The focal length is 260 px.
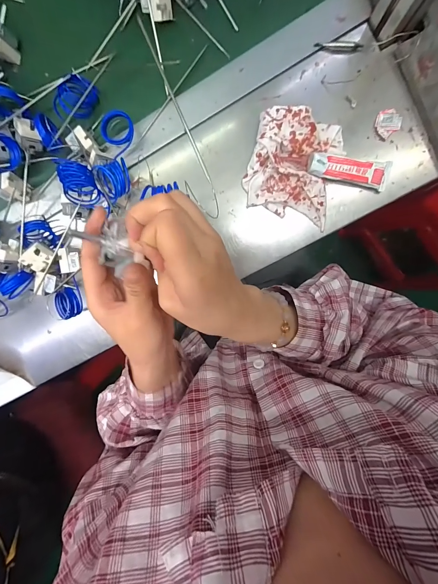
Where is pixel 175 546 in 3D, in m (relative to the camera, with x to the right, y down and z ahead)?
(-0.028, 0.162, 0.168)

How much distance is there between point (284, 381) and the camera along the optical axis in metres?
0.260

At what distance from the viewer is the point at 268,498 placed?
0.174 meters

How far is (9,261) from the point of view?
1.194ft

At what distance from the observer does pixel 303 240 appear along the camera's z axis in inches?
14.87

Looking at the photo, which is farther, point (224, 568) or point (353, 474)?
point (353, 474)

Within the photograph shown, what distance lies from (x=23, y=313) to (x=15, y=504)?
475 millimetres

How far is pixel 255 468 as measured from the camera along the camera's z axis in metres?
0.221

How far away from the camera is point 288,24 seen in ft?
1.150

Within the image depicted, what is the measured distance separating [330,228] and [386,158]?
0.112m

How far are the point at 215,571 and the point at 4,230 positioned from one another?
0.479 meters

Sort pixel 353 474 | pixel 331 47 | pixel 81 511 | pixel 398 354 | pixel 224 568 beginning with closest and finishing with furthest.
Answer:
pixel 224 568 → pixel 353 474 → pixel 81 511 → pixel 398 354 → pixel 331 47

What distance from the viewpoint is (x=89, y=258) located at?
0.687 feet

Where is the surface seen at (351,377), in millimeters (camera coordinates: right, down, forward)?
(123, 79, 246)

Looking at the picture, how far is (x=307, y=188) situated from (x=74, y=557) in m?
0.442

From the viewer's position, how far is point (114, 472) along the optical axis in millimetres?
266

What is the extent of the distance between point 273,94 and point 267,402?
38.8 cm

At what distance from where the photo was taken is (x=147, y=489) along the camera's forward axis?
213 mm

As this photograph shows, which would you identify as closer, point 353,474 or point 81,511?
point 353,474

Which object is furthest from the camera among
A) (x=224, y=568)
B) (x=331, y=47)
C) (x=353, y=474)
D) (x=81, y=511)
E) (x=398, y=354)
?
(x=331, y=47)

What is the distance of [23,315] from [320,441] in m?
0.463

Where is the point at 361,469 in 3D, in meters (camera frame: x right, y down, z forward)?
(0.089, 0.110, 0.164)
